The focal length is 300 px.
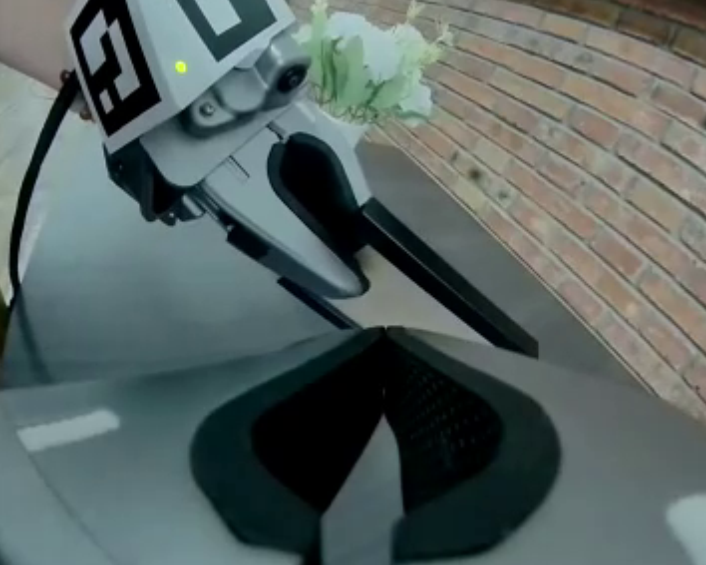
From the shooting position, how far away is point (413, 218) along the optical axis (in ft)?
1.99

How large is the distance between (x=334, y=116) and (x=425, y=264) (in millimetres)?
187

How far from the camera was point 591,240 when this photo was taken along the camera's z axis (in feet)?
1.63

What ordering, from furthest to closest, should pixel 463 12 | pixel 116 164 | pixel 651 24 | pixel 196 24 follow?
pixel 463 12 → pixel 651 24 → pixel 116 164 → pixel 196 24

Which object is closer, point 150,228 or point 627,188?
point 150,228

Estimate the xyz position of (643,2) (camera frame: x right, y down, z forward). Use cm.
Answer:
(56.5, -49.0, 25.3)

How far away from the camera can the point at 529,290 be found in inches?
22.09

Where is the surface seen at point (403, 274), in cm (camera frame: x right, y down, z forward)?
(2.9, -0.4, 17.6)

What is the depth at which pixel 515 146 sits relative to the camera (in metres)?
0.59

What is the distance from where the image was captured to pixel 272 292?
0.36 m

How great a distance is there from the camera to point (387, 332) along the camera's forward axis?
0.12 m

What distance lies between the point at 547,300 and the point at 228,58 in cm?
65.7

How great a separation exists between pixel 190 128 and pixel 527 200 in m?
0.68

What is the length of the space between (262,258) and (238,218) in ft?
0.09

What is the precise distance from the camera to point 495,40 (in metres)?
0.55

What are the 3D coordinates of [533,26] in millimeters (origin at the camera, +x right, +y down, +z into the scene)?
(425, -574, 459)

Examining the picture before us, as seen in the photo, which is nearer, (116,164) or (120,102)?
(120,102)

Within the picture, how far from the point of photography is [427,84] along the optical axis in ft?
2.52

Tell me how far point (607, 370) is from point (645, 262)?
20.9cm

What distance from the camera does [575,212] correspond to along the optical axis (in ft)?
1.68

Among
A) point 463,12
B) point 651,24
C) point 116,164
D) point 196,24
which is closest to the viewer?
point 196,24

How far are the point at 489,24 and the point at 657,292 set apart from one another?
2.478 ft

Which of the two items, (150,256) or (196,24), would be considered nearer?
(196,24)
